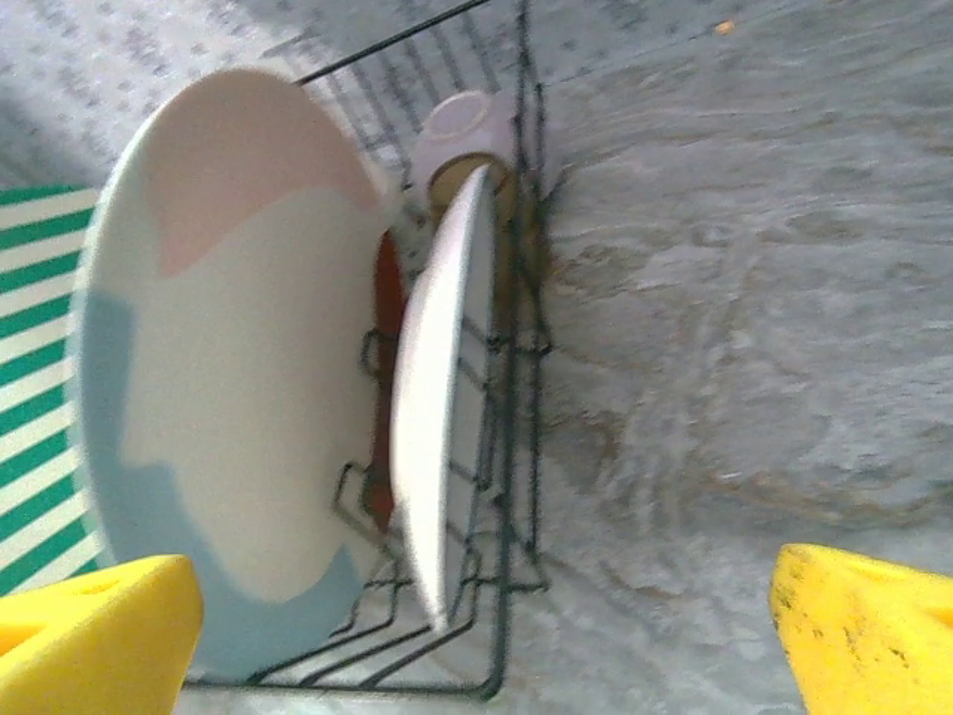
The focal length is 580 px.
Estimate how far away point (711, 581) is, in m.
0.268
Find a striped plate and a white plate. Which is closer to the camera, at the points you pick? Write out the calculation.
Striped plate: at (48, 544), depth: about 25.7 cm
White plate: at (227, 395), depth: about 21.0 cm
Depths: 21.0 < 25.7
Closer to the camera: white plate
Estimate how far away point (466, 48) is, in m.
0.547
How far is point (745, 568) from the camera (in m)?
0.265
